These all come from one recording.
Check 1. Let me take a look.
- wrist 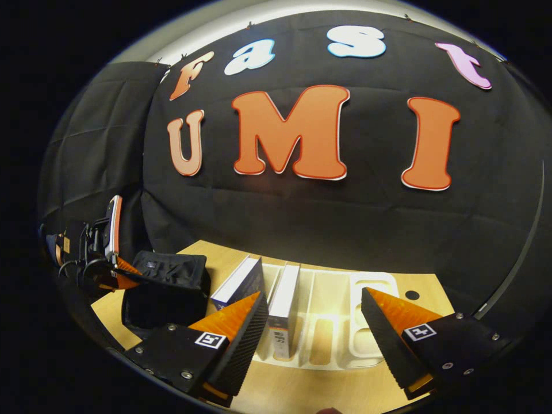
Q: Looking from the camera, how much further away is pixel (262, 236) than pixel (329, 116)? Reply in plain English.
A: Around 27.5 centimeters deeper.
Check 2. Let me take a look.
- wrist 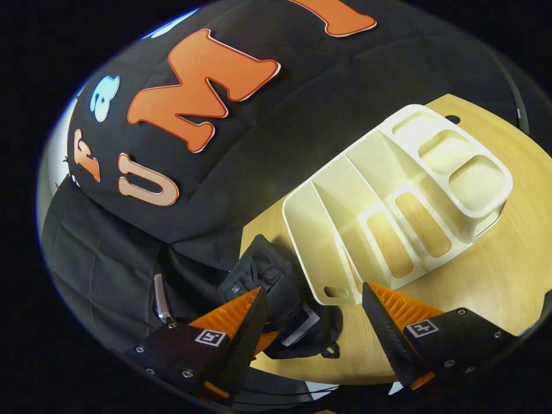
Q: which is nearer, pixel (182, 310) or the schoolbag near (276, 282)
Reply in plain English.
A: The nearer one is the schoolbag near (276, 282).
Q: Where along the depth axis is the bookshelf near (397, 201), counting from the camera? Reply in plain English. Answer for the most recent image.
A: About 34.5 centimeters.
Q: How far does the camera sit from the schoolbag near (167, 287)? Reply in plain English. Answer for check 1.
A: 41.0 centimeters.
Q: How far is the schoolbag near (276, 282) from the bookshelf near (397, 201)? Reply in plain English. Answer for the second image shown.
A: It's about 36.3 centimeters.
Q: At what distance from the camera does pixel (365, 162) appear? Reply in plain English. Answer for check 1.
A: Looks like 43.3 centimeters.
